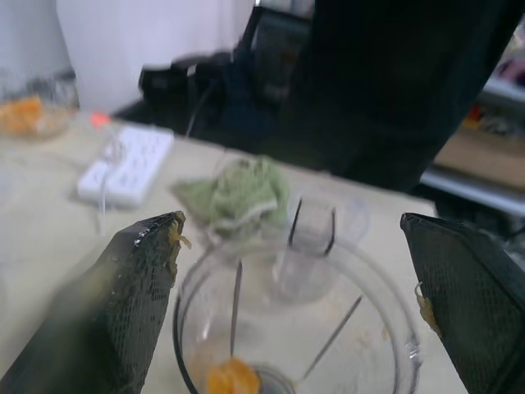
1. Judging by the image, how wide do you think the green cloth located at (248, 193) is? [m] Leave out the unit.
0.150
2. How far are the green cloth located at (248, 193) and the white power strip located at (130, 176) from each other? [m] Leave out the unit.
0.176
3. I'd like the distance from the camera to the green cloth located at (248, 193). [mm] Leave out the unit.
447
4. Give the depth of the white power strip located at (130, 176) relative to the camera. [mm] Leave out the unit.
468
